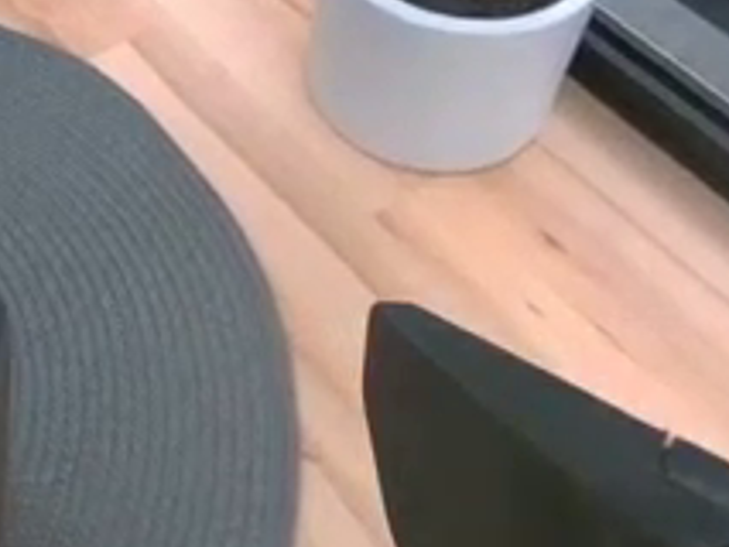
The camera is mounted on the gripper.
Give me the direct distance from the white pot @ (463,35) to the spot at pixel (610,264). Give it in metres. 0.101 metres.
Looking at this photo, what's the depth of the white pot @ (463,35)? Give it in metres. 0.370 metres.
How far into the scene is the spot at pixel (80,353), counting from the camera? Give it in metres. 0.362 metres.
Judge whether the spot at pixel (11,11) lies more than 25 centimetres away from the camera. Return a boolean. True
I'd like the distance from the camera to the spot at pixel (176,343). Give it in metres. 0.370 metres.
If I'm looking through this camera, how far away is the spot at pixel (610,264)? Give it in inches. 16.4 inches.
